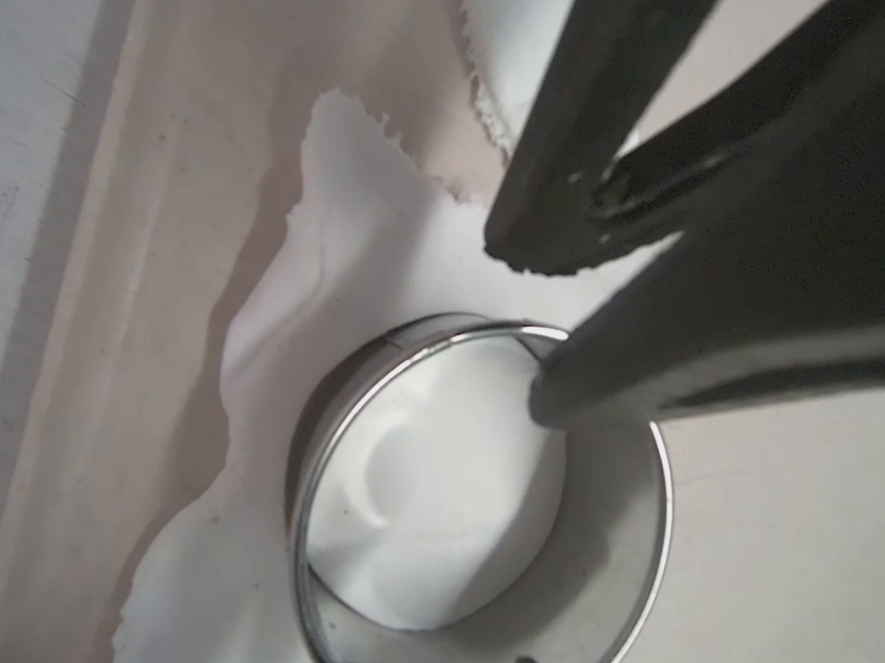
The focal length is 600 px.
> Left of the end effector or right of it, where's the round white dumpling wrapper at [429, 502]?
For the round white dumpling wrapper at [429, 502], it's right.
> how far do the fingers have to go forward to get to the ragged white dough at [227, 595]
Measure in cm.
2.6cm ahead.
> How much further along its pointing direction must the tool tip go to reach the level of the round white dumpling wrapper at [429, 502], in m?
Around 0.037m to go.
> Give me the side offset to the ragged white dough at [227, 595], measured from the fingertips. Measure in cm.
Just about 3.0cm left.
